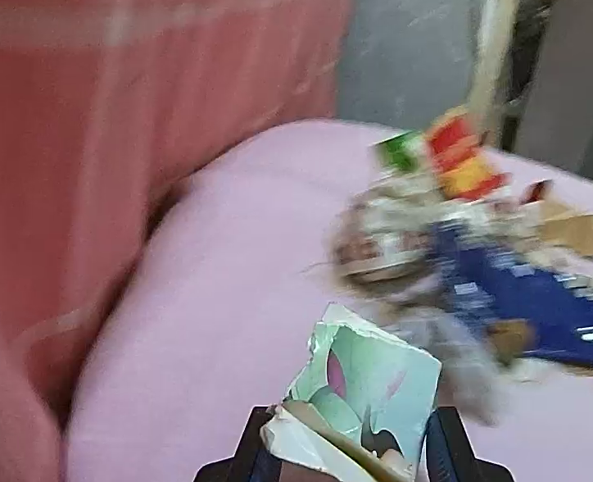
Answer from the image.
| pixel (450,274) z distance from camera | 168 millimeters |
| pink tabletop position in the image | (282,234) |
| pixel (30,153) distance from lens | 113 millimeters |
